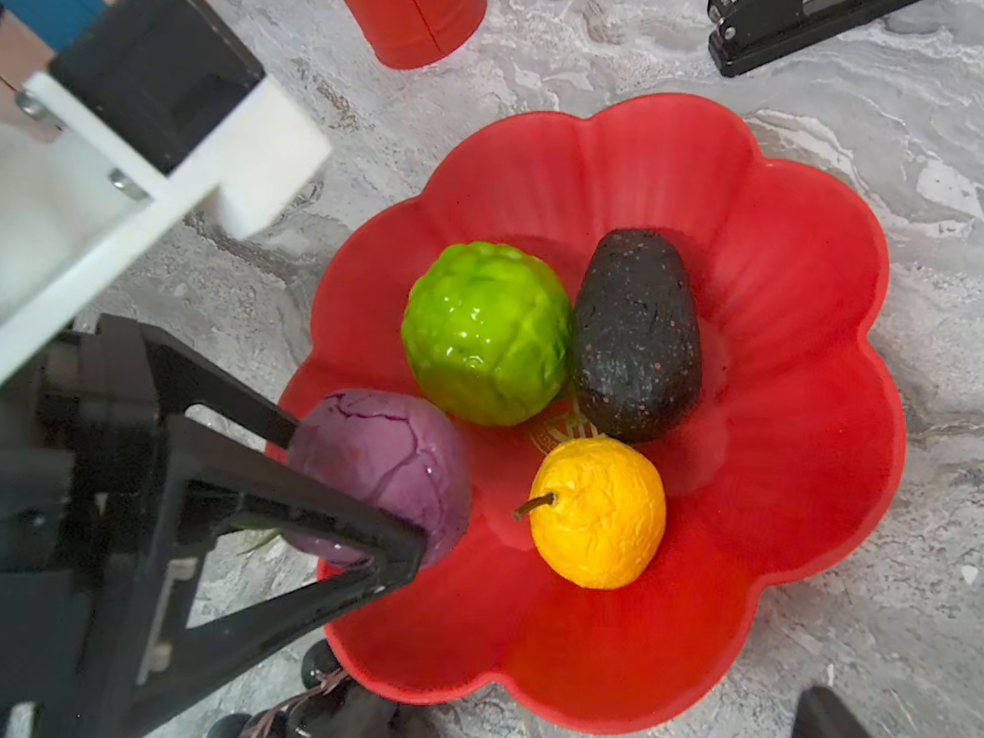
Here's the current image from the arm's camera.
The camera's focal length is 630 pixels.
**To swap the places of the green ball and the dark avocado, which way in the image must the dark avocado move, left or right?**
Left

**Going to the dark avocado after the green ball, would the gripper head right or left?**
Right

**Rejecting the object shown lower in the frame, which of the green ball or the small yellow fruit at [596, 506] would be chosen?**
The green ball

